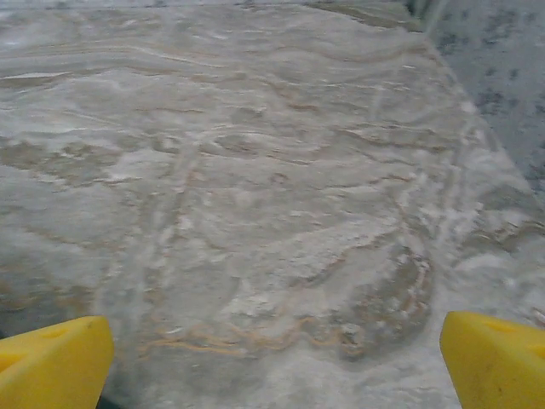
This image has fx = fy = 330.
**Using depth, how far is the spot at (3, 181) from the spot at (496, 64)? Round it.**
Just about 21 inches.

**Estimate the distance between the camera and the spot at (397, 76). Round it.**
Looks like 15 inches.

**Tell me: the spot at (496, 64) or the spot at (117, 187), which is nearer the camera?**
The spot at (117, 187), I think.

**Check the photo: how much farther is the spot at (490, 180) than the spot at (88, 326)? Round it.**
The gap is 9 inches.

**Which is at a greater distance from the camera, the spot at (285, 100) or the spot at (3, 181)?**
The spot at (285, 100) is further.

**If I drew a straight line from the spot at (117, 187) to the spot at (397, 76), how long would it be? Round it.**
About 12 inches, straight-line.

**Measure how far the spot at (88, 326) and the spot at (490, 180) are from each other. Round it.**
roughly 14 inches

